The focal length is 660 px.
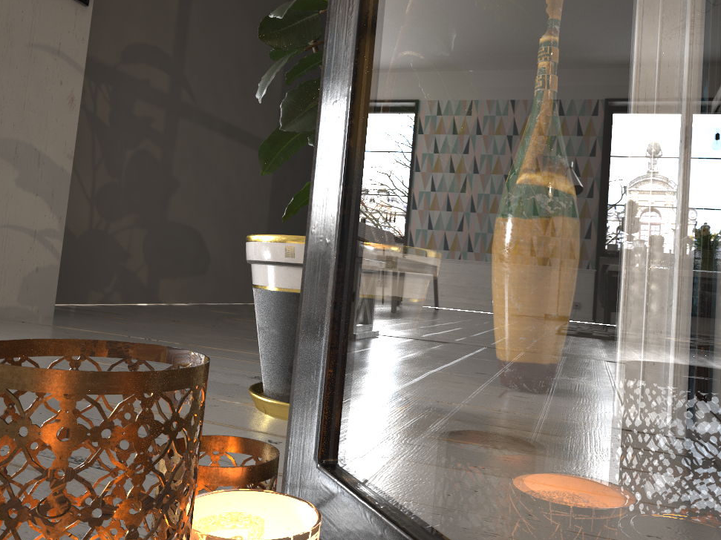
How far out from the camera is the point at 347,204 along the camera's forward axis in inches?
22.6

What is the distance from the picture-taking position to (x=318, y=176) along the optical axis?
63 centimetres

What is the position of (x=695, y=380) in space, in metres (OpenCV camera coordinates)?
(0.13, 0.04, 0.26)

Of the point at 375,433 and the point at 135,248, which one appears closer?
the point at 375,433

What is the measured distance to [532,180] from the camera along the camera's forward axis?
358mm

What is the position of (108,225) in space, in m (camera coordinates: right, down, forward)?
(-1.26, -0.22, 3.30)

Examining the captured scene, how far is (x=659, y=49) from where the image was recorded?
0.29m

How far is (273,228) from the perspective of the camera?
492cm

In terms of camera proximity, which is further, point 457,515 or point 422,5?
point 422,5

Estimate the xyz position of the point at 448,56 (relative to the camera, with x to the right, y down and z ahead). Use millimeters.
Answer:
(61, -149, 449)

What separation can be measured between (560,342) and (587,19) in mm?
165

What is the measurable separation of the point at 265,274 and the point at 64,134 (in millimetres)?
1703

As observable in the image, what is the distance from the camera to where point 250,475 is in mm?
433

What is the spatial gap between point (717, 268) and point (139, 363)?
0.29 m

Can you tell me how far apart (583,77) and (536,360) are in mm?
147

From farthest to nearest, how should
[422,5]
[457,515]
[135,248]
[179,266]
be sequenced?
[179,266]
[135,248]
[422,5]
[457,515]

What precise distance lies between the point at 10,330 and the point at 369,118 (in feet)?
5.70

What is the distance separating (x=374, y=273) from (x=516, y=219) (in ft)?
0.58

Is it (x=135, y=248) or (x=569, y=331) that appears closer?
(x=569, y=331)

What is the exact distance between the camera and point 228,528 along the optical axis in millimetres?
411

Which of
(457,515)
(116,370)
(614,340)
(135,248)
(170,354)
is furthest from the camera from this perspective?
(135,248)

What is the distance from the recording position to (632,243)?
0.96 ft

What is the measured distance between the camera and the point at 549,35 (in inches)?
13.9
